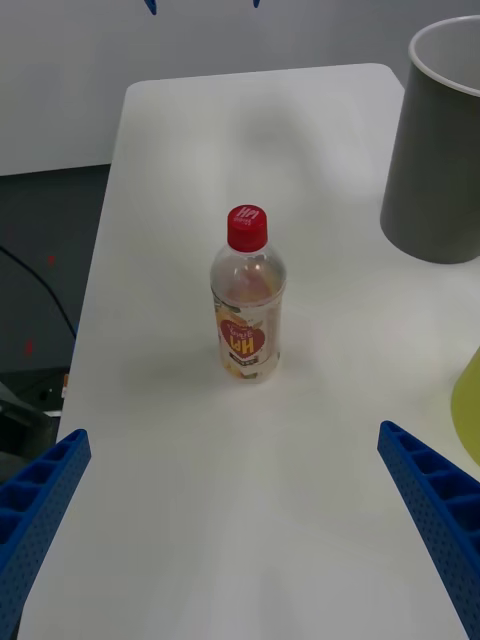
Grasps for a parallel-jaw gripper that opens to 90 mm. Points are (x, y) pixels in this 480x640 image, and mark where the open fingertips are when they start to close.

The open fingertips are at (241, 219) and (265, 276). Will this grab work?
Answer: Yes

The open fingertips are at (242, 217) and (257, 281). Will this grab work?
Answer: Yes

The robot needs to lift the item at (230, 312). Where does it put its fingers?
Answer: [[205, 259], [284, 235]]

